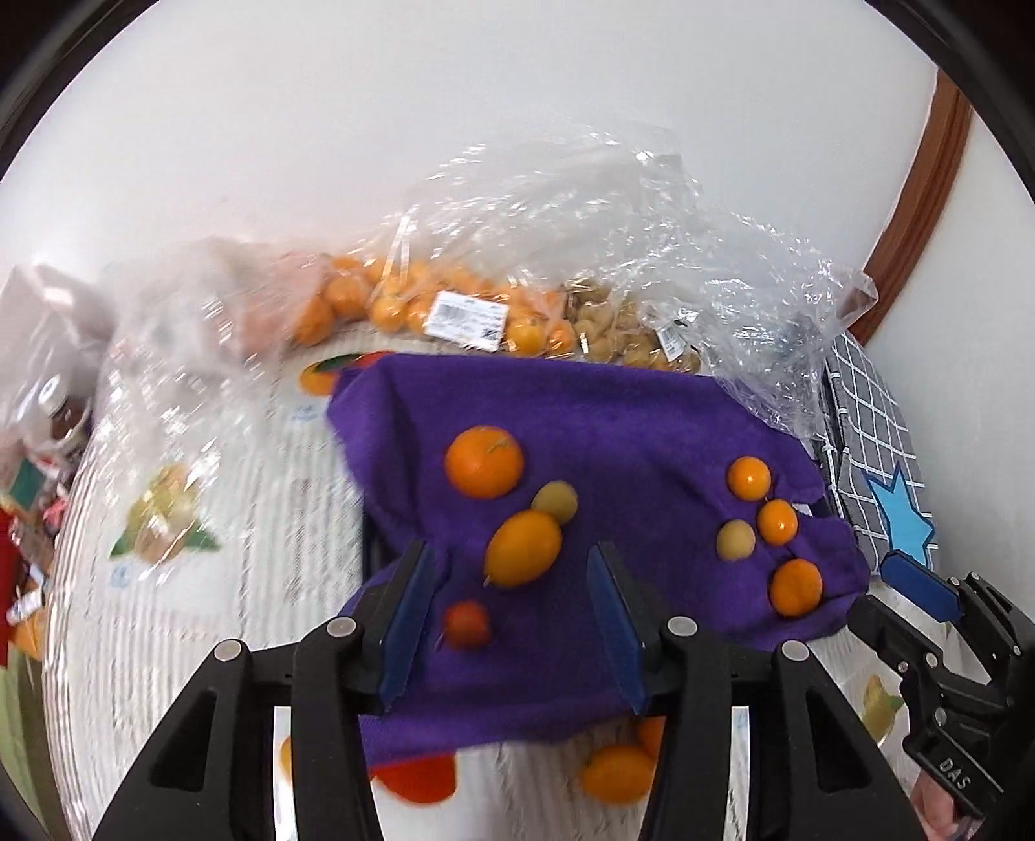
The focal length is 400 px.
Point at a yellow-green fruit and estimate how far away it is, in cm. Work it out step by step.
Pixel: (555, 503)
Edges: (539, 489), (576, 511)
Apparent size = √((576 − 539)² + (511 − 489)²) = 43 px
Real size ≈ 2.4 cm
Depth = focal length × real size ÷ apparent size = 400 × 2.4 ÷ 43 = 22.3 cm
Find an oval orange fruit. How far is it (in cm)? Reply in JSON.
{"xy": [522, 547], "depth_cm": 18.5}
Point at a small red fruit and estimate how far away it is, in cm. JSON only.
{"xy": [468, 623], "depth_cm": 16.4}
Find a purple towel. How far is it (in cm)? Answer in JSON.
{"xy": [621, 415], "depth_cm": 28.7}
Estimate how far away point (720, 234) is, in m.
0.266
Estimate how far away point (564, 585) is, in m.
0.203
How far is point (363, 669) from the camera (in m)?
0.069
